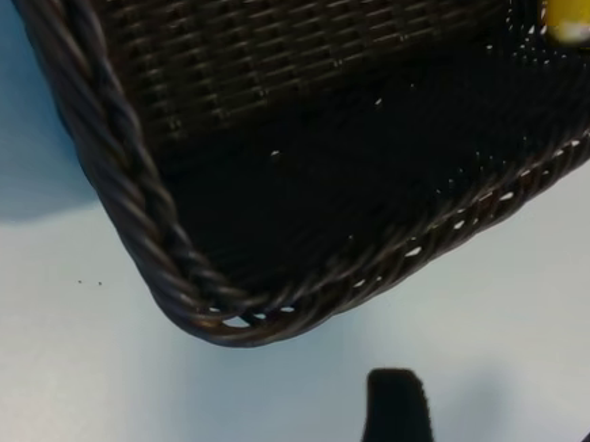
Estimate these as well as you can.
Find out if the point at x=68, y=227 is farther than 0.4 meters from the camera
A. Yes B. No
B.
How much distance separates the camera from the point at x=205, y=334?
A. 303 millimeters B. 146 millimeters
B.
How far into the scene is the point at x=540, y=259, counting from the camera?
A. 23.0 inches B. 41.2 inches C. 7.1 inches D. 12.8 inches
D.
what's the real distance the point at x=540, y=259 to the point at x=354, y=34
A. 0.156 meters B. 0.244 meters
A.
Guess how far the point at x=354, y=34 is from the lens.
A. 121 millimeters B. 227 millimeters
B.
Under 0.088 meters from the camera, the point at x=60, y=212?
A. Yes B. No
B.
